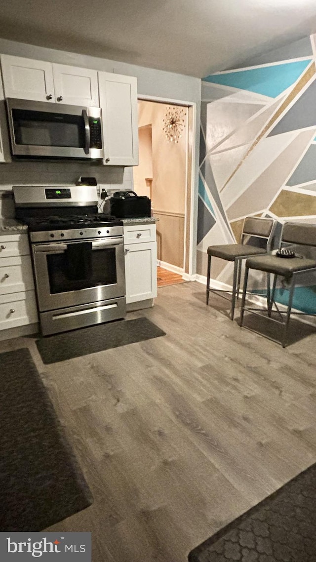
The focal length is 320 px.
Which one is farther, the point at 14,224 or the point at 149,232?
the point at 149,232

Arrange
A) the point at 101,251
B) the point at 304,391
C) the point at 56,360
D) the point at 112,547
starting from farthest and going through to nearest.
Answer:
1. the point at 101,251
2. the point at 56,360
3. the point at 304,391
4. the point at 112,547

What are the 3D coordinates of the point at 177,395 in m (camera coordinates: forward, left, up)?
(1.95, -0.11, -0.68)

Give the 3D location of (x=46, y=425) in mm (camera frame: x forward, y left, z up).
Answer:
(1705, 587, -758)

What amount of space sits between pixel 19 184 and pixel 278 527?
2.99 m

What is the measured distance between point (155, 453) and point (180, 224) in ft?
10.8

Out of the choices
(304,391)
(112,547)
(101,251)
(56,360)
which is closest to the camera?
(112,547)

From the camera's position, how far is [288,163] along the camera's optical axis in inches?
115

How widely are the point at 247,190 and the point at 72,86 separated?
1.90 m

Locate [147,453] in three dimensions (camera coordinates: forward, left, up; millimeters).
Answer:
(1533, 48, -812)

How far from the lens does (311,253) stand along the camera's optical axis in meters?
2.85

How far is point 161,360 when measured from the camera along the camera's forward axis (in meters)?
2.35

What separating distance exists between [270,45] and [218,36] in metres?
0.51

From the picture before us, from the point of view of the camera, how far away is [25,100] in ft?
8.38

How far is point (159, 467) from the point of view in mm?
1455

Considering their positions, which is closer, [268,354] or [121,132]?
[268,354]

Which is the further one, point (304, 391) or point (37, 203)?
point (37, 203)

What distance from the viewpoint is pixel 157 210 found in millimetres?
4887

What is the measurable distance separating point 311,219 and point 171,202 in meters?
2.13

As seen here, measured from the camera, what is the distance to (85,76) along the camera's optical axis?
278 centimetres

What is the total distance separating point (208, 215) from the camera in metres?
3.94

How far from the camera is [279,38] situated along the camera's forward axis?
2684 mm

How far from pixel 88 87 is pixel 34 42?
565mm
